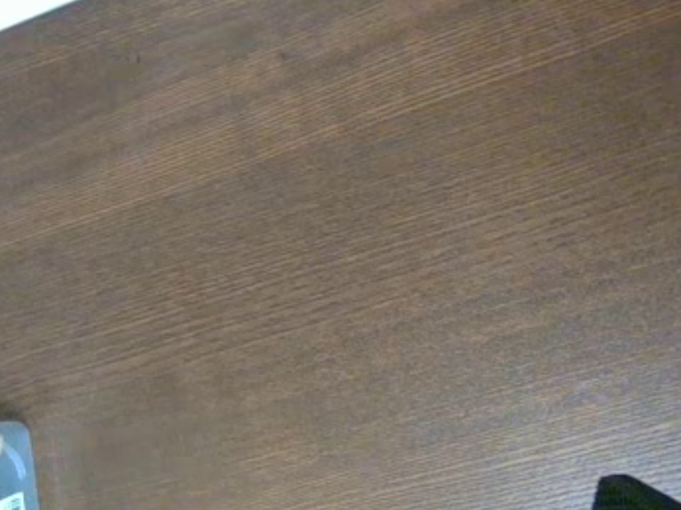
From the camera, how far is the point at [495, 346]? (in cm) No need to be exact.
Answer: 36
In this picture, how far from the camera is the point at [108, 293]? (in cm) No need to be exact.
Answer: 39
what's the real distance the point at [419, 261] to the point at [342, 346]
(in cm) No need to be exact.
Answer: 7
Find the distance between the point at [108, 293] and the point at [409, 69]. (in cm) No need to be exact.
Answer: 23
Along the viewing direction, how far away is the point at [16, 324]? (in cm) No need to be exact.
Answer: 39
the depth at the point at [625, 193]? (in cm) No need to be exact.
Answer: 37
